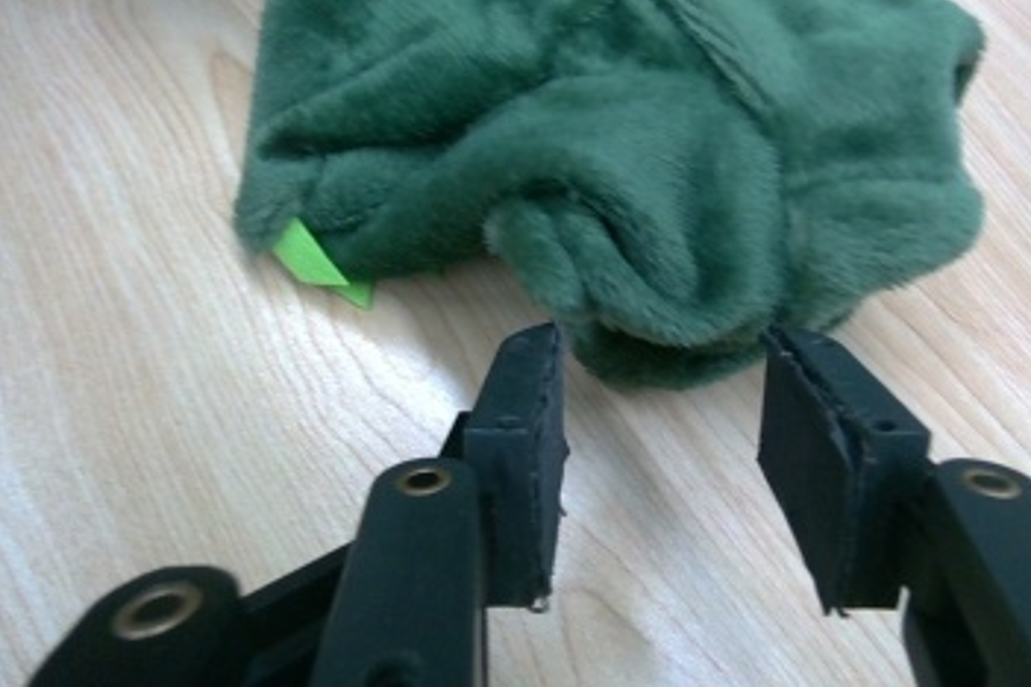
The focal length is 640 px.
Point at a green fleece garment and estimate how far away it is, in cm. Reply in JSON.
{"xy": [677, 139], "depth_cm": 11.3}
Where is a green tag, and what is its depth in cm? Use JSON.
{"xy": [298, 251], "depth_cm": 13.3}
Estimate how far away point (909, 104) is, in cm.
12.1
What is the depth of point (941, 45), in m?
0.13
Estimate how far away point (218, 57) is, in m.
0.16
